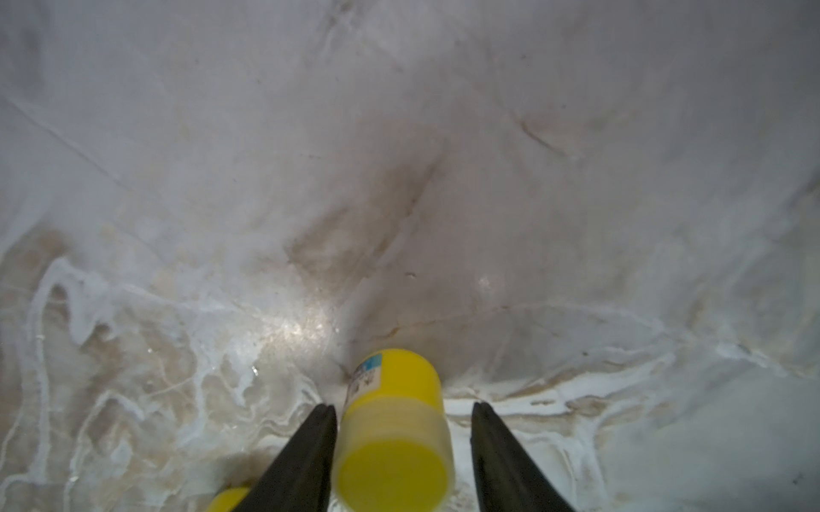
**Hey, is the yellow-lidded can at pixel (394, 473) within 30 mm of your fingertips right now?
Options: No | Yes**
Yes

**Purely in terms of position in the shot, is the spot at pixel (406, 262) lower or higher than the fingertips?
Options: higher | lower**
higher

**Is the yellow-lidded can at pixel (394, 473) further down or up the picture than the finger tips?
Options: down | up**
down

